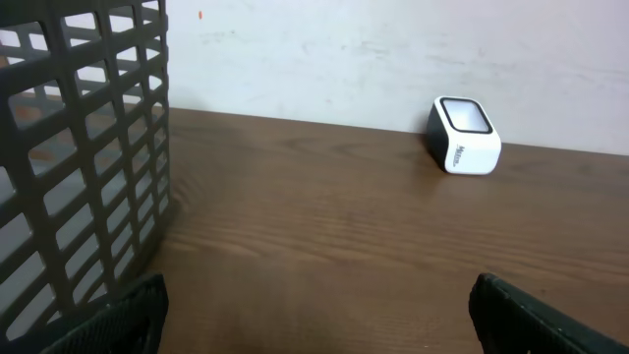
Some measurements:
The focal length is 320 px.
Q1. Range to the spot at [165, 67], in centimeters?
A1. 24.1

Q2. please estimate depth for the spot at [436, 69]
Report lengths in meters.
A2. 0.549

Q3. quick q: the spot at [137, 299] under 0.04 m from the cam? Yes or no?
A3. No.

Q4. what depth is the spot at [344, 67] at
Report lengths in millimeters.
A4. 549

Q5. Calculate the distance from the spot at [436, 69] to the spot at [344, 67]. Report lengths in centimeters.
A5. 16.0

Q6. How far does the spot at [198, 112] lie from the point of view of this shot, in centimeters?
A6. 56.8

